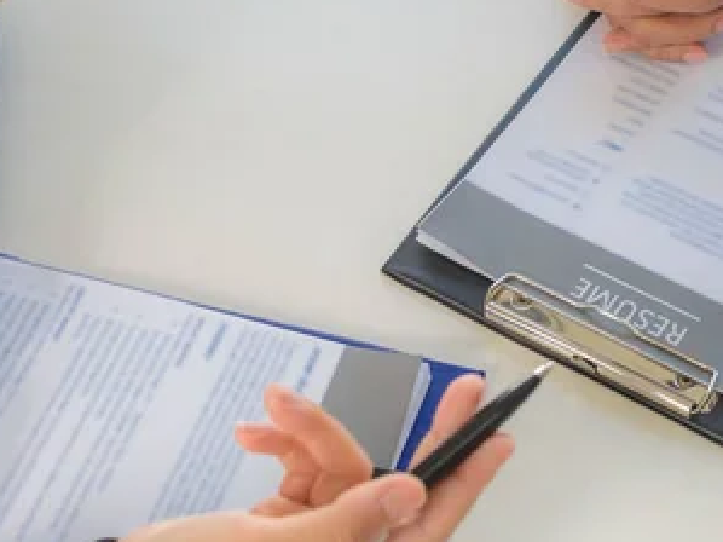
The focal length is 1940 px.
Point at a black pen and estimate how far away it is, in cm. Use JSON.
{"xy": [429, 480], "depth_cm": 73.1}
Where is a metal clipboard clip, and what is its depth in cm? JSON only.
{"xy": [600, 347], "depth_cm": 86.9}
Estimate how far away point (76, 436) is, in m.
0.846
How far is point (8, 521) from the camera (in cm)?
82.5
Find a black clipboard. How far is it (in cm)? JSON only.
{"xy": [721, 412], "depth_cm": 85.3}
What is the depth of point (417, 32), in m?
1.011
